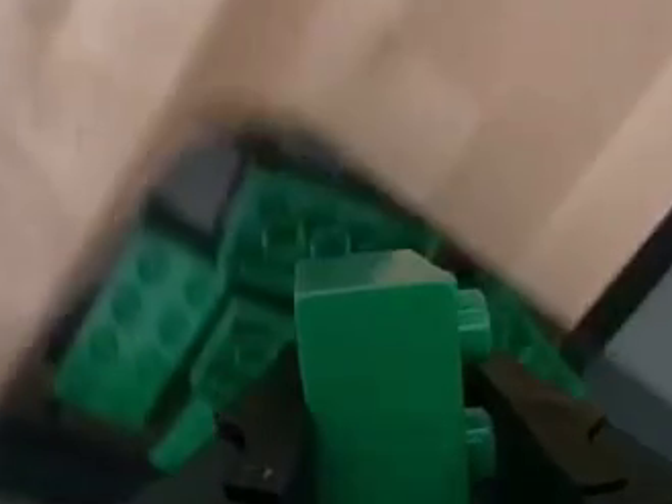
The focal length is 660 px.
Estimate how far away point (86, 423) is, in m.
0.217
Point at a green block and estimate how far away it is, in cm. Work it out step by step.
Pixel: (158, 298)
Edge pixels: (94, 306), (183, 356)
Apparent span = √((183 − 94)² + (356 − 306)²) = 102 px
Physical span ≈ 3.1 cm
Distance = focal length × physical span / apparent span = 660 × 3.1 / 102 = 20.1 cm
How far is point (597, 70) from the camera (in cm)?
22.9
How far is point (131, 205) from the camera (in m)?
0.218
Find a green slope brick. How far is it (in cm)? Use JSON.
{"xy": [299, 219], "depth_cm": 20.1}
